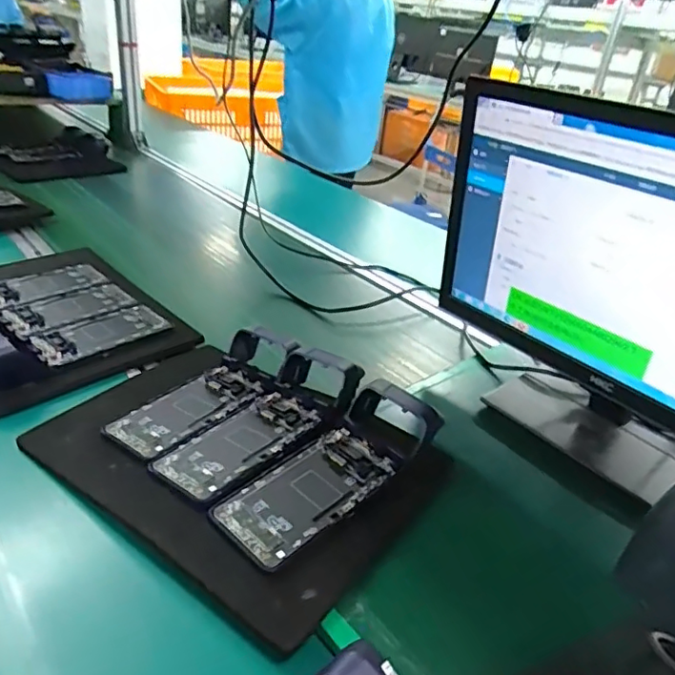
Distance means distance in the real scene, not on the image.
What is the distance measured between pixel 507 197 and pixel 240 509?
15.49 inches

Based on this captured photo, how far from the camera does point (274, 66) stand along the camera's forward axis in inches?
88.56

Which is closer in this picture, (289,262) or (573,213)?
(573,213)

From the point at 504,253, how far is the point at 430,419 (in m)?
0.204

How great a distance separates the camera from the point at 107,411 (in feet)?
1.881

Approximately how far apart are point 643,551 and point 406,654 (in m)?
0.213

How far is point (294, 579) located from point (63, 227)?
82.6cm

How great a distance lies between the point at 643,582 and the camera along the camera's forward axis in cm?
24.0

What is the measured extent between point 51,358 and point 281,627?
39.9cm

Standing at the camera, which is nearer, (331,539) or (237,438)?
(331,539)

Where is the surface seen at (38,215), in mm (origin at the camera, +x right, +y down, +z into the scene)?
(-506, -206, 962)

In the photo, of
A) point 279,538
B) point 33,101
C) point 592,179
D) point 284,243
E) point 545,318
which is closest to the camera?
point 279,538

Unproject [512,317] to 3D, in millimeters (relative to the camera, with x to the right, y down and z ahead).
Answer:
(195, -23, 635)

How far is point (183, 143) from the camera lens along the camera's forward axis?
1.704 m

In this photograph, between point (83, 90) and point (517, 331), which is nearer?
point (517, 331)

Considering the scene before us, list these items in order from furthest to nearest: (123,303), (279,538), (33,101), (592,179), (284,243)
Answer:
1. (33,101)
2. (284,243)
3. (123,303)
4. (592,179)
5. (279,538)

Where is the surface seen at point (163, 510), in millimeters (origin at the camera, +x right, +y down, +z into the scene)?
(-140, 139, 457)

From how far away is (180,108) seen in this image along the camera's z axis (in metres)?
1.794

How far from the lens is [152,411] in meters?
0.567

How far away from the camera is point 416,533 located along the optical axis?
0.470 m

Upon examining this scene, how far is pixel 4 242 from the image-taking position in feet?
2.850

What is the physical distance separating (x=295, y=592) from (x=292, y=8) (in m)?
1.498

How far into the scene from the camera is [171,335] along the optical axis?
0.700m
